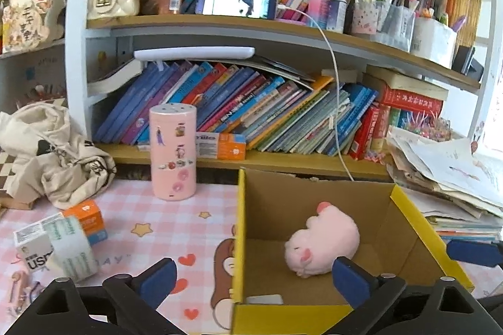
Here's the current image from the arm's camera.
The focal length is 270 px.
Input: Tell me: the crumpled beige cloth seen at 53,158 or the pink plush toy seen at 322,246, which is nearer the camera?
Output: pink plush toy
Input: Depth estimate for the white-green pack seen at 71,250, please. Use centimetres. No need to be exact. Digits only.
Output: 26
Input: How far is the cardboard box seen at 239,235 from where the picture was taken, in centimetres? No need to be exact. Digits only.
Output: 25
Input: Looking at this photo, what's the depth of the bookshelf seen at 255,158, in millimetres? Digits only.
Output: 596
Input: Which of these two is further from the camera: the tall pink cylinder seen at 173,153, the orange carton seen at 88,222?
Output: tall pink cylinder
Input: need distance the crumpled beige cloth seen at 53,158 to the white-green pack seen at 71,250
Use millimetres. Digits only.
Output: 263
